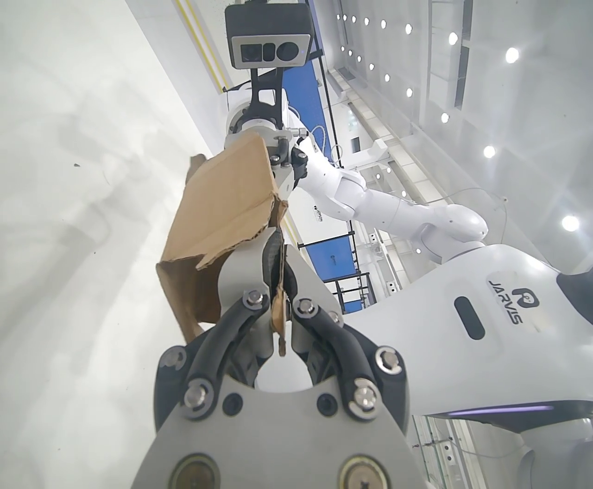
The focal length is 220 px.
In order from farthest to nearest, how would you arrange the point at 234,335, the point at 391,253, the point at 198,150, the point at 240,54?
the point at 391,253
the point at 198,150
the point at 240,54
the point at 234,335

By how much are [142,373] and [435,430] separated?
6363mm

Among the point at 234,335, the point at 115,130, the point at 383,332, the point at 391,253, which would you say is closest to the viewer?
the point at 234,335

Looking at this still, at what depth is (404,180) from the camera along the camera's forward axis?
5.369 metres

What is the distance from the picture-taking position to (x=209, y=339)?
0.074 meters

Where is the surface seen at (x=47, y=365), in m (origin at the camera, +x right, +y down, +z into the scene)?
(-0.210, 0.104, 0.179)

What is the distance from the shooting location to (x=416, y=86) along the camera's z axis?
4.464m

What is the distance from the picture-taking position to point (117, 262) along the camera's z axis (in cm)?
27.6

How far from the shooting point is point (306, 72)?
2386 millimetres

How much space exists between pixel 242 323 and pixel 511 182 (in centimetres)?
500.5

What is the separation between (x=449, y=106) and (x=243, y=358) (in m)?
5.685

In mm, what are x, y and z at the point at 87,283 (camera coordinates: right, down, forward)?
(-215, 38, 234)

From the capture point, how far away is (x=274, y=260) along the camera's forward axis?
11.5 cm

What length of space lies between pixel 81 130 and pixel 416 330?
22.95 inches

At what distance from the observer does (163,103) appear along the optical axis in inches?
17.33

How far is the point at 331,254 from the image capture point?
4008 mm

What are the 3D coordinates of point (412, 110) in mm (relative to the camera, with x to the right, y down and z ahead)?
(2956, -3160, 4898)

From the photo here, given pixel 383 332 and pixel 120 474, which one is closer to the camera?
pixel 120 474

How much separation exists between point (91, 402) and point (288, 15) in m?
0.388

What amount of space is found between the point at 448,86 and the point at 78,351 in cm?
566.2

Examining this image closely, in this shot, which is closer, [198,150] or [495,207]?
[198,150]

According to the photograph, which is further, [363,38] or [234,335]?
[363,38]

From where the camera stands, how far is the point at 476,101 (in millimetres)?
3413
